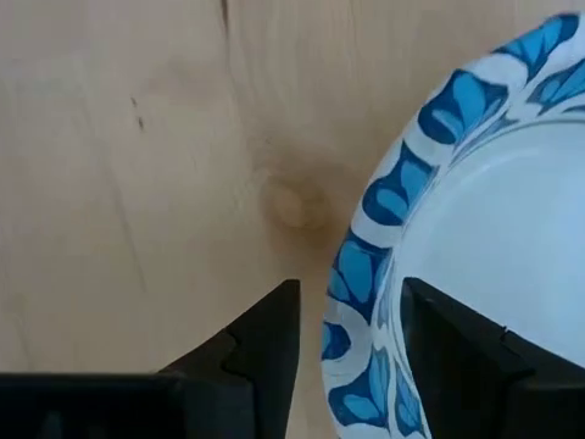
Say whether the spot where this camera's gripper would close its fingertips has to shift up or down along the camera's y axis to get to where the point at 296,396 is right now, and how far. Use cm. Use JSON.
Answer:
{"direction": "down", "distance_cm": 5.0}

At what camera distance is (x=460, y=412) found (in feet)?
0.22

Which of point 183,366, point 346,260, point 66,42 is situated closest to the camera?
point 183,366

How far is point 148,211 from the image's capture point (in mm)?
142

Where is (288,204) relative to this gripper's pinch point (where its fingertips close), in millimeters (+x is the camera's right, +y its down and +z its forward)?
(-16, -26, 38)

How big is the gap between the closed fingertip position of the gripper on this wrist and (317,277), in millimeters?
42

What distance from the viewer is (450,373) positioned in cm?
7.0

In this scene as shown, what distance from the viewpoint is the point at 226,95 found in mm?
141

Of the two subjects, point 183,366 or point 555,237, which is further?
point 555,237

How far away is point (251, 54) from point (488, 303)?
0.438 ft

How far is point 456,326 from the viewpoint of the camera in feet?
0.23

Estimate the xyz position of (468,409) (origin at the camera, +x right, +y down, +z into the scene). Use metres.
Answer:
(0.030, 0.032, 0.064)

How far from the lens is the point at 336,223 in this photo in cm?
14.9

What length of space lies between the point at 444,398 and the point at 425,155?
0.206 ft

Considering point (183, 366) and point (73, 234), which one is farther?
point (73, 234)

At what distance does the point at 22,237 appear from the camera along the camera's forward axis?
0.455 feet

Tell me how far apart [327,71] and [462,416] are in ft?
0.39

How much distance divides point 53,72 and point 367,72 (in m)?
0.11

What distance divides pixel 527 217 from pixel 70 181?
0.17 metres

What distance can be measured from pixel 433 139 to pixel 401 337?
0.06m

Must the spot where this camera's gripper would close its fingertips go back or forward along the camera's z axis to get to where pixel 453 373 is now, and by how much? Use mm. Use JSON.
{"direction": "back", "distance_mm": 40}

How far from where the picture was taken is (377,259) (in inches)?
4.24

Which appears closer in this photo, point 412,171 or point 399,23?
point 412,171

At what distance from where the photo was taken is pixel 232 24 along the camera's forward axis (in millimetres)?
139

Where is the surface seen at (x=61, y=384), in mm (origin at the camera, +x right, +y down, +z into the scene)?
(-20, 14, 35)

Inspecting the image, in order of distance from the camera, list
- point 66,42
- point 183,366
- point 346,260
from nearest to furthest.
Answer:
1. point 183,366
2. point 346,260
3. point 66,42

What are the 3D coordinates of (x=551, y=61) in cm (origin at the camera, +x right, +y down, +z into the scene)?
(7.5, -4.6, 11.1)
